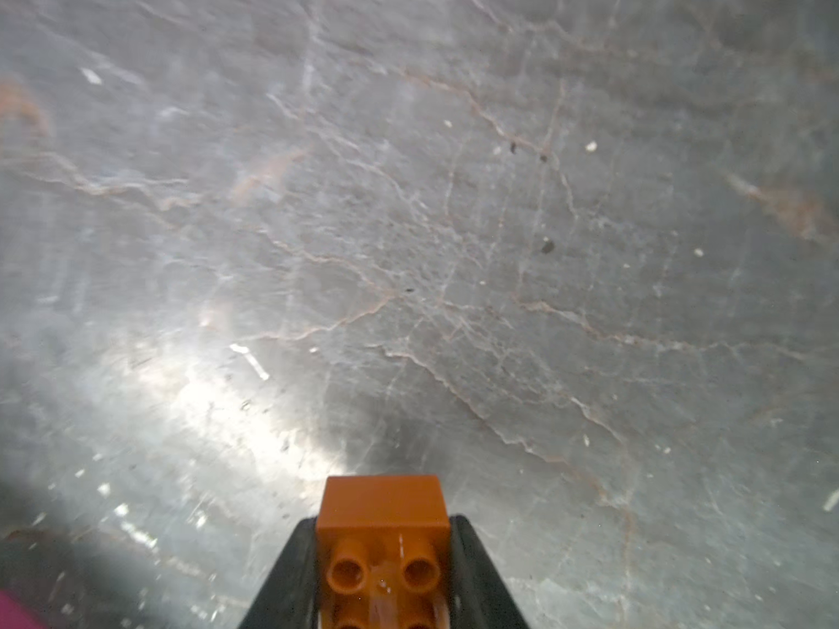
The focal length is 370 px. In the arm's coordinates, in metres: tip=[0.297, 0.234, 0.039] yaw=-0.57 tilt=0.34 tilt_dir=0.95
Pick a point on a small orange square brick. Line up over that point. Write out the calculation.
Small orange square brick: at (382, 507)
Where the gripper would land: (383, 537)
Gap right in the image ~ -0.001 m
Gap up in the image ~ 0.010 m
Image right, in the arm's axes = (cos(yaw), sin(yaw)) = (cos(-0.57), sin(-0.57)) = (0.842, -0.540)
Image up, in the arm's axes = (-sin(yaw), cos(yaw)) = (0.540, 0.842)
Move = gap right * image right + gap up * image up = -0.001 * (0.842, -0.540) + 0.010 * (0.540, 0.842) = (0.005, 0.009) m
New position = tip + move = (0.297, 0.234) + (0.005, 0.009) = (0.302, 0.243) m
Length of the move = sqrt(0.005**2 + 0.009**2) = 0.010 m
Lined up before the move (within 0.02 m)? 0.010 < 0.02, so yes
